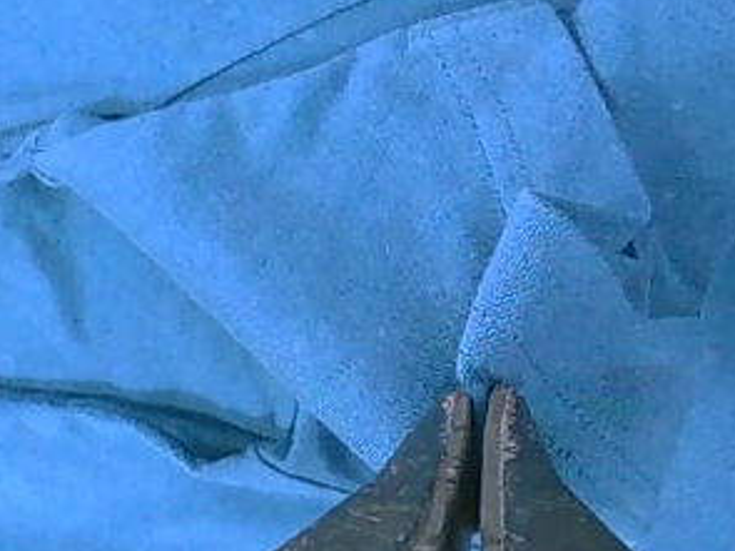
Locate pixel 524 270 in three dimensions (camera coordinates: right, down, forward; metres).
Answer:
(0.025, -0.001, 0.155)

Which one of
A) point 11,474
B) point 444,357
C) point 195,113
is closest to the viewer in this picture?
point 444,357

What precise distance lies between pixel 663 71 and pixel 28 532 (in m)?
0.235

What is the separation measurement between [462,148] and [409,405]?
0.053 m

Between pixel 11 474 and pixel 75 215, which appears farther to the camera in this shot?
pixel 11 474

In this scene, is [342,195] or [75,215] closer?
[342,195]

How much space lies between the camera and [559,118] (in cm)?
19.2

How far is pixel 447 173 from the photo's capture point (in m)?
0.198

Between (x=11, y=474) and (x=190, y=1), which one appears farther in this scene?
(x=11, y=474)

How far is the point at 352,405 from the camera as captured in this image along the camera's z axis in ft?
0.628

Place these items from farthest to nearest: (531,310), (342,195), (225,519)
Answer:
(225,519)
(342,195)
(531,310)

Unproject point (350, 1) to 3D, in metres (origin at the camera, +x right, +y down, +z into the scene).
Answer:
(-0.003, -0.060, 0.219)

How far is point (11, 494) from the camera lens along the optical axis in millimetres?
312

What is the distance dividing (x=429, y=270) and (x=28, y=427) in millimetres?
160

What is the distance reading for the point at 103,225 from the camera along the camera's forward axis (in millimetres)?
279

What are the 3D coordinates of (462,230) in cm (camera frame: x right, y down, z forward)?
(1.9, -0.9, 19.3)

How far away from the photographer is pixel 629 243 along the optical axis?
188mm

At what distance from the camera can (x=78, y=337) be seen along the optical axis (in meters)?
0.293

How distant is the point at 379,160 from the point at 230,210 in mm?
35

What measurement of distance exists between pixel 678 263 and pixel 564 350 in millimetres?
54

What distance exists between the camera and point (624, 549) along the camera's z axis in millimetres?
85

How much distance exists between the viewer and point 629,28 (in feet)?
0.628

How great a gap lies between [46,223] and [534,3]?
155mm
